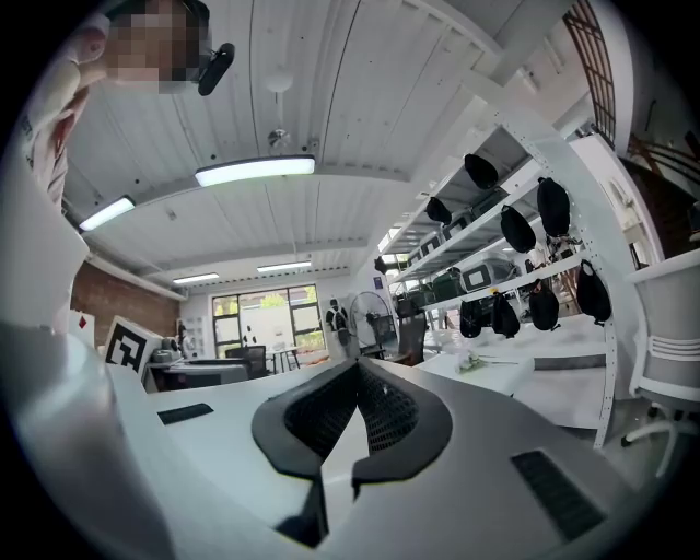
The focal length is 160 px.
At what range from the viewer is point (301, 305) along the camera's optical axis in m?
4.767

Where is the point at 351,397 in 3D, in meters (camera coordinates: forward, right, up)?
(0.094, -0.003, -0.077)

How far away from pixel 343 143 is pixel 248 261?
131.93 inches

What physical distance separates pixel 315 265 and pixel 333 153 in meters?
3.385

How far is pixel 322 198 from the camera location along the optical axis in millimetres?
2384

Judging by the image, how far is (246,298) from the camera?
14.799 feet

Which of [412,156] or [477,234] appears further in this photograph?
[412,156]

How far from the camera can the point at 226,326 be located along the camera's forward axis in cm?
423.2

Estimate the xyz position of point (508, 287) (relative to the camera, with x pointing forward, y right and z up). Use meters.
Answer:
(0.736, 0.861, -0.048)

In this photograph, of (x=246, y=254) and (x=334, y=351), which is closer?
(x=246, y=254)

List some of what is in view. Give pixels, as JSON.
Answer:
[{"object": "fan", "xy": [370, 312]}]

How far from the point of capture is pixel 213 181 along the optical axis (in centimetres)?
119.2

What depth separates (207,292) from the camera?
4.228 meters

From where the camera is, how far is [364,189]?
240.0 cm

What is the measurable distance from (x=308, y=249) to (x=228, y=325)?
3660mm

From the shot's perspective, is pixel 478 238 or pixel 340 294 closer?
pixel 478 238

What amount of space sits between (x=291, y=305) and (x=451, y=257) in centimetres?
440.5

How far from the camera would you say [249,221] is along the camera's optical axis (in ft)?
7.922
